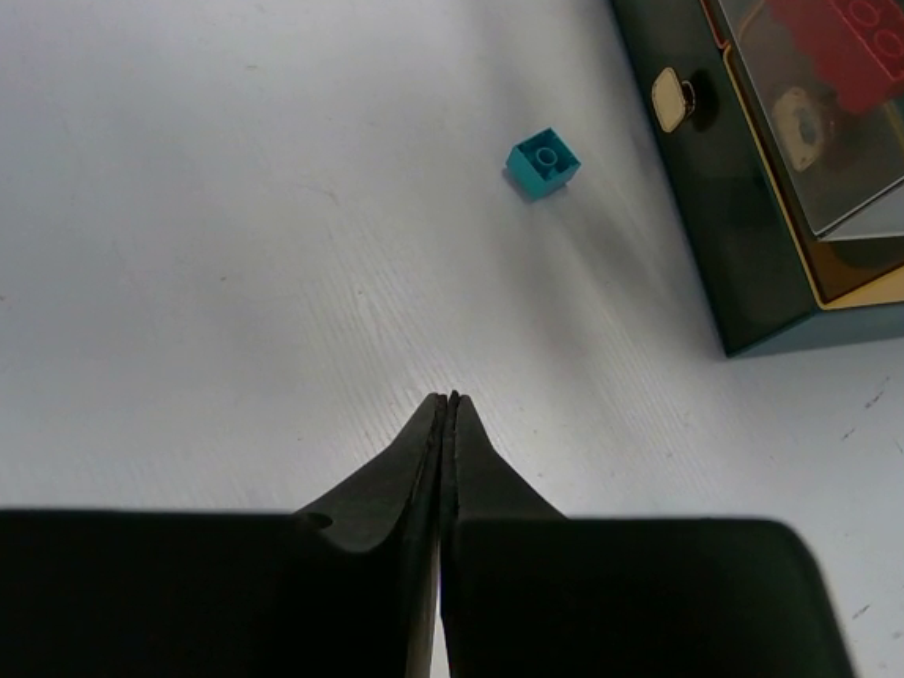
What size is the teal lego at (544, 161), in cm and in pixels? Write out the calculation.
Physical size ≈ 3.8 cm
Opposite edges: (516, 181), (567, 147)
Size in pixels = √((567 − 516)² + (181 − 147)²) = 61 px
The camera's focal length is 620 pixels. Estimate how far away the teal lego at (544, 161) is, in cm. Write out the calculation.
Distance = focal length × physical size ÷ size in pixels = 620 × 3.8 ÷ 61 = 38.6 cm
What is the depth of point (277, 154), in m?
0.360
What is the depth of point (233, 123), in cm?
36.1
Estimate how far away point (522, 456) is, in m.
0.333
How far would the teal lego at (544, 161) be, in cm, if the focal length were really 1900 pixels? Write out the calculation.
Distance = focal length × physical size ÷ size in pixels = 1900 × 3.8 ÷ 61 = 118.4 cm
